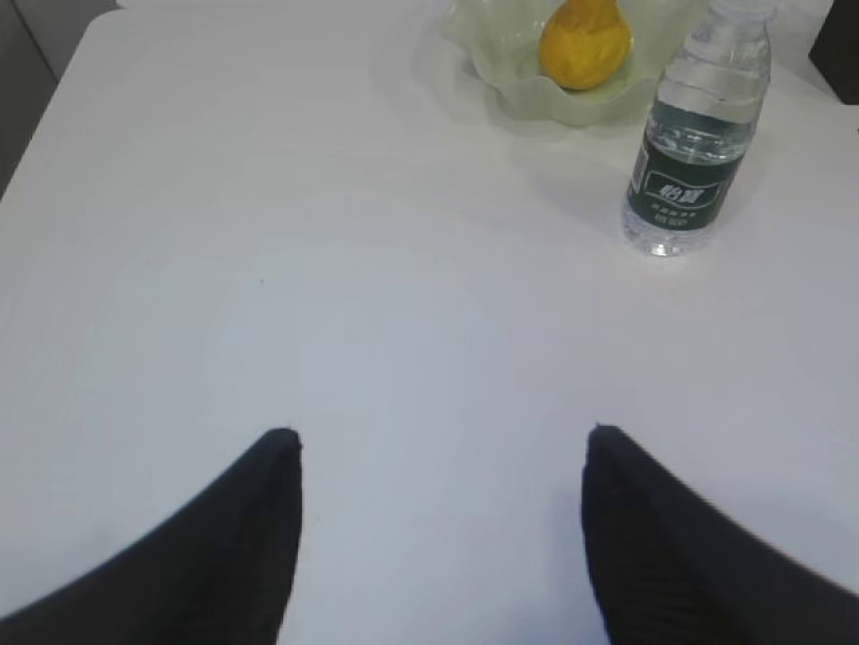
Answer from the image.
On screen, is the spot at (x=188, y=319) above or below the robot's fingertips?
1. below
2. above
2
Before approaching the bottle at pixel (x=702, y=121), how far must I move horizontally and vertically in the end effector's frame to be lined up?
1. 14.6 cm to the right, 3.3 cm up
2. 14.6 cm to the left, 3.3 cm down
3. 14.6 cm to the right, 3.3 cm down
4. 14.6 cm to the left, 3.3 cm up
1
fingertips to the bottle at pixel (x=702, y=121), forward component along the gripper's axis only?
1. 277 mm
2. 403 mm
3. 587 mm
1
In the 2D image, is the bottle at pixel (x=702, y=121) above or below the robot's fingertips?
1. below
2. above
2
